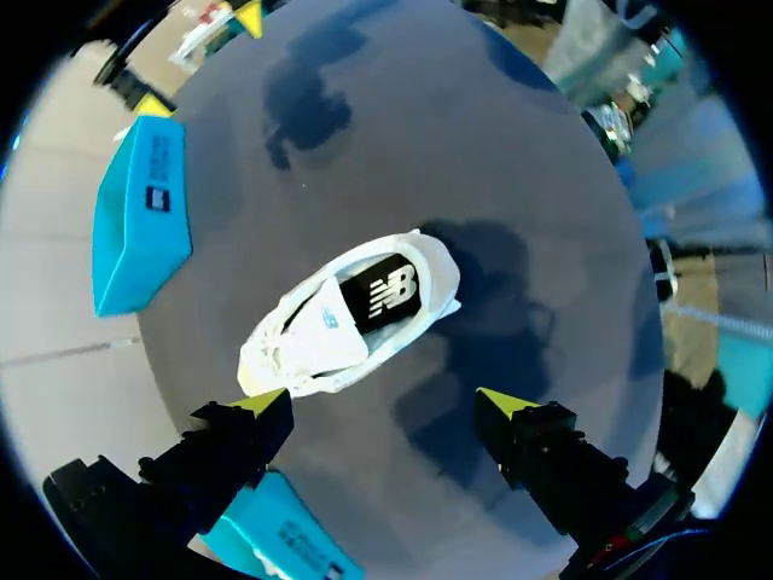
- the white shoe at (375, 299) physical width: 8.8 centimeters
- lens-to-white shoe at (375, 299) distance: 24.2 centimeters
